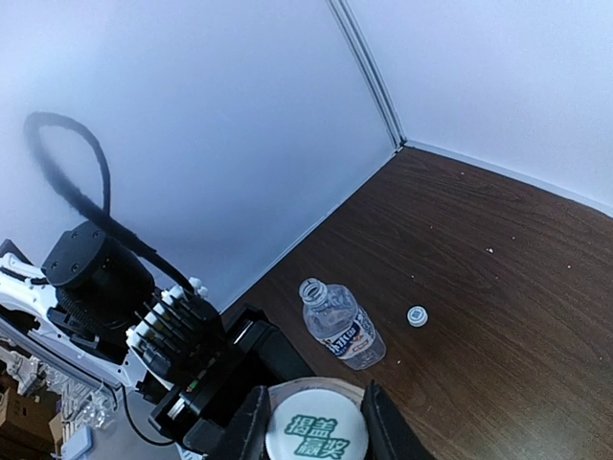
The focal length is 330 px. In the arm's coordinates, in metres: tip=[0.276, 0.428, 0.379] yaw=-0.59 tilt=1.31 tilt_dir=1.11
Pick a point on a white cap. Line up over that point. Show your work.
White cap: pixel (318, 424)
Going straight down, the gripper lands at: (316, 402)
Gap right in the image ~ 0.002 m
Gap up in the image ~ -0.008 m
Image right, in the arm's axes = (cos(yaw), sin(yaw)) = (cos(-0.59), sin(-0.59)) = (0.831, -0.556)
Image up, in the arm's axes = (-sin(yaw), cos(yaw)) = (0.556, 0.831)
Move = gap right * image right + gap up * image up = 0.002 * (0.831, -0.556) + (-0.008) * (0.556, 0.831) = (-0.003, -0.008) m
Goal = tip + move = (0.276, 0.428) + (-0.003, -0.008) = (0.273, 0.420) m
Distance to move = sqrt((-0.003)**2 + (-0.008)**2) = 0.009 m
Lined up to begin with (within 0.02 m)? 0.009 < 0.02, so yes
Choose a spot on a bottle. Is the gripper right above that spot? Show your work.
Bottle: pixel (337, 321)
Going straight down, the gripper lands at: (316, 402)
Gap right in the image ~ -0.075 m, ignoring height (the point only appears right of the landing spot because of the viewpoint)
Gap up in the image ~ 0.177 m
Image right, in the arm's axes = (cos(yaw), sin(yaw)) = (cos(-0.59), sin(-0.59)) = (0.831, -0.556)
Image up, in the arm's axes = (-sin(yaw), cos(yaw)) = (0.556, 0.831)
Move = gap right * image right + gap up * image up = -0.075 * (0.831, -0.556) + 0.177 * (0.556, 0.831) = (0.036, 0.189) m
Goal = tip + move = (0.276, 0.428) + (0.036, 0.189) = (0.312, 0.617) m
Distance to move = sqrt(0.036**2 + 0.189**2) = 0.192 m
Lined up (within 0.02 m)? 0.192 >= 0.02, so no
